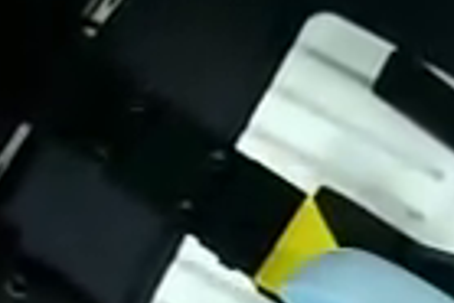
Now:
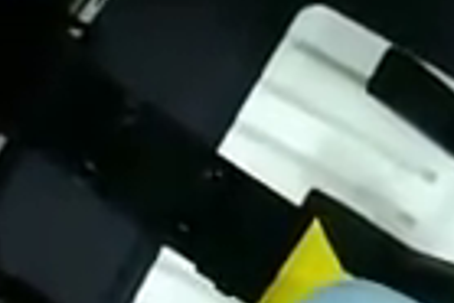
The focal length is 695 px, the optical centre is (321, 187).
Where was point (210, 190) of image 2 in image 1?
[214, 170]
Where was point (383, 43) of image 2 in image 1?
[388, 47]
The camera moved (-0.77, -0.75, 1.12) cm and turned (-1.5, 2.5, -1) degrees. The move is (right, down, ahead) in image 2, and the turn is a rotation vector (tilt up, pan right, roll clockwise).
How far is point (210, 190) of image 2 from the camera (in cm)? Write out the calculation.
Match in image 1: (214, 170)
Lens distortion: small
Without the rotation = (214, 170) rotated by (1.5, -2.5, 1) degrees = (183, 149)
Parallax in y = 149 − 190 = -41 px
Pixels from centre = 149 − 187 = -38 px
Depth = (focal length × move down − pixels from centre × move ahead) ÷ parallax = (695 × (-0.75) − (-38) × 1.12) ÷ (-41) = (-521.25 − (-42.56)) ÷ (-41) = -478.69 ÷ (-41) = 11.7 cm
